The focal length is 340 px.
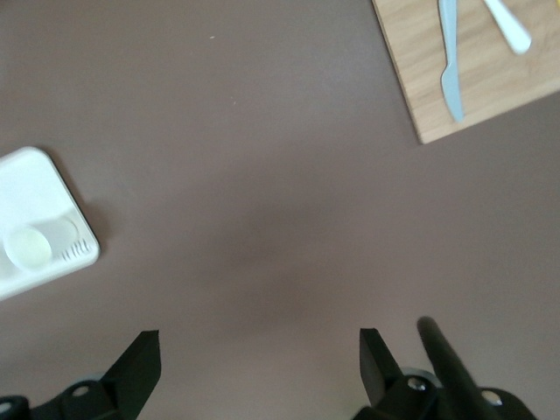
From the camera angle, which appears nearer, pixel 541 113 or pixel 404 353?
pixel 541 113

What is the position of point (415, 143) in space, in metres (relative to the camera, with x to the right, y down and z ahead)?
(0.204, -0.105, 0.518)

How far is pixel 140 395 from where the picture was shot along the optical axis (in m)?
0.128

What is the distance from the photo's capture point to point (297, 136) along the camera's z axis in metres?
0.529

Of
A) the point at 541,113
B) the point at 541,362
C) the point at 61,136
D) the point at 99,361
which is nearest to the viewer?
the point at 541,113

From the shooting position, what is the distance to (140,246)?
1.975ft

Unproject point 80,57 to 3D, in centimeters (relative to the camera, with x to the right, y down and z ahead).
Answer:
(-31.3, -24.0, 52.2)

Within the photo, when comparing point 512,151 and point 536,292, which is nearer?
point 512,151

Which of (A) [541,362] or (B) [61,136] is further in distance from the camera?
(A) [541,362]

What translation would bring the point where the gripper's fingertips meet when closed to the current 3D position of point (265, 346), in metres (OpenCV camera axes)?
(-0.020, 0.194, 0.473)

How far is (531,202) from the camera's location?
0.528 metres

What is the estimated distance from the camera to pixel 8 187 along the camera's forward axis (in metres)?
0.589

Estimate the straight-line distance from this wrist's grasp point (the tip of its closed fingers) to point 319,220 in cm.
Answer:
40.8

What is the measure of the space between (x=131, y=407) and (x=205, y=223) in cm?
46.9

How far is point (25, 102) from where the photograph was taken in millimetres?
549

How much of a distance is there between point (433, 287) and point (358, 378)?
22.8cm

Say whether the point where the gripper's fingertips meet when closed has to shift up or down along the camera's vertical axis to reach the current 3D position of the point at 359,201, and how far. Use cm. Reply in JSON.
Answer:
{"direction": "up", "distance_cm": 7.5}

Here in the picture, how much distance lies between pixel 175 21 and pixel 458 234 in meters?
0.552

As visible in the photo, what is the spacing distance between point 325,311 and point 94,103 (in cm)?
52.2

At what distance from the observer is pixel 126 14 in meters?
0.501

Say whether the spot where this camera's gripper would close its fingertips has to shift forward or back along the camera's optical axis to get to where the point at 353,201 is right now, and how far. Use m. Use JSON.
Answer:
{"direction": "forward", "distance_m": 0.386}

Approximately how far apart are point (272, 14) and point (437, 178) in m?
0.351

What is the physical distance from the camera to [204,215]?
57.7 centimetres

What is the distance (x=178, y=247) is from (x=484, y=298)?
0.539m

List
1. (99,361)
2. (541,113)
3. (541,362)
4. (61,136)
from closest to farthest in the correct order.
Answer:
(541,113) < (61,136) < (541,362) < (99,361)

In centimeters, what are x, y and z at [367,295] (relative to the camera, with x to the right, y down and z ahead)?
(15.1, 14.7, 59.2)

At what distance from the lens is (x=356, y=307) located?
60.0cm
